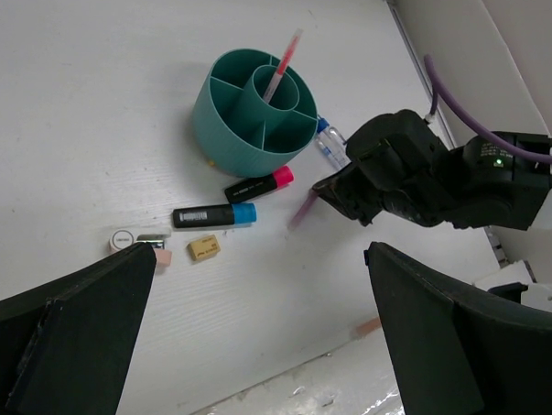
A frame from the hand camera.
Q1. Looking at this photo, what's the depth of point (107, 207)?
A: 19.7 cm
B: 39.5 cm
C: 27.9 cm
A1. B: 39.5 cm

Q2. Can you see whether point (91, 108) or point (498, 408) is farther from the camera?
A: point (498, 408)
B: point (91, 108)
A2. B: point (91, 108)

Q3. What depth would a depth sensor at the camera report for point (197, 291)?
A: 41.1 cm
B: 81.8 cm
A3. A: 41.1 cm

Q4. If you measured from the camera, would point (214, 347) or point (474, 89) be closer?
A: point (474, 89)
B: point (214, 347)
A4. B: point (214, 347)

Q5. distance from camera to point (124, 333)?
A: 12.1 cm
B: 18.5 cm
C: 28.3 cm
D: 7.9 cm
A5. A: 12.1 cm

Q6. What is the direct line distance between point (91, 108) and point (214, 347)?
A: 109.8 cm
B: 31.5 cm
C: 58.8 cm
D: 204.9 cm
A6. B: 31.5 cm

Q7. How distant is point (498, 408) from point (197, 291)?
A: 7.8 cm
B: 17.0 cm
C: 3.5 cm
D: 37.3 cm
A7. D: 37.3 cm

